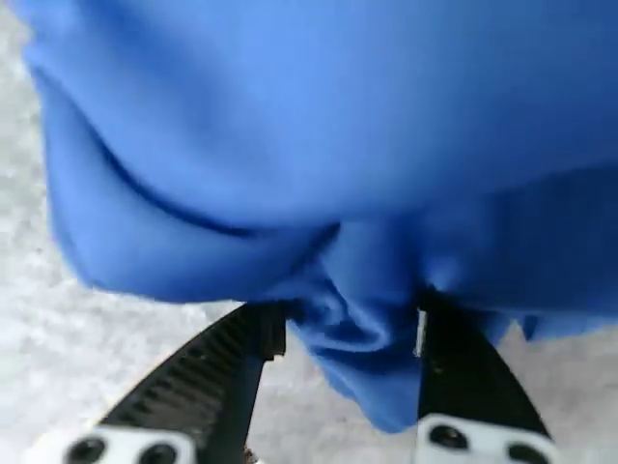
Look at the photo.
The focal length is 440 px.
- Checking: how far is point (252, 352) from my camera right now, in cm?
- 11 centimetres.
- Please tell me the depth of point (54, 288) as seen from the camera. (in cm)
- About 14 centimetres.
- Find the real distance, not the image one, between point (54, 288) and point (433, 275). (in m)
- They're about 0.11 metres apart.
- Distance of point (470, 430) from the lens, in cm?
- Approximately 7 centimetres.
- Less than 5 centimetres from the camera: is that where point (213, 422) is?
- no
